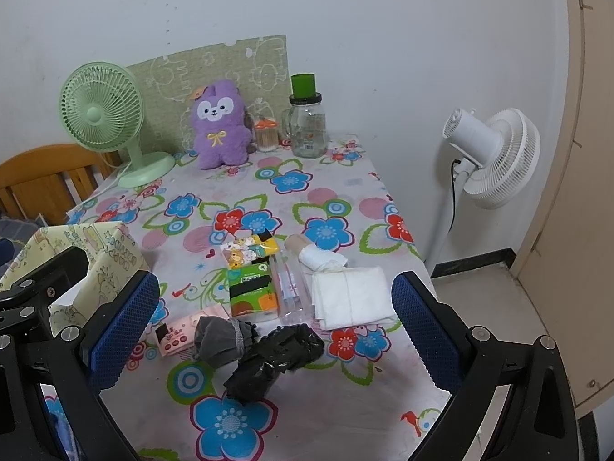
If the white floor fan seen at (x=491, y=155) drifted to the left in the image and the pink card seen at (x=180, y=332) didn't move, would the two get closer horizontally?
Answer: yes
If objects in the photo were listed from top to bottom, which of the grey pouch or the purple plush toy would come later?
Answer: the grey pouch
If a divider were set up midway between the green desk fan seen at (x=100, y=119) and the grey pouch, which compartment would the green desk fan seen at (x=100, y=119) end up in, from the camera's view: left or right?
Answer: left
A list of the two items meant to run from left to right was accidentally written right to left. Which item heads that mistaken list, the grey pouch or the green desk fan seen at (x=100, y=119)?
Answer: the grey pouch
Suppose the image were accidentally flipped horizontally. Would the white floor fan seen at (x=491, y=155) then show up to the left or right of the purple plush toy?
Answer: left
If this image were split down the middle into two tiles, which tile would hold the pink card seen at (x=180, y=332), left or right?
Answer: left
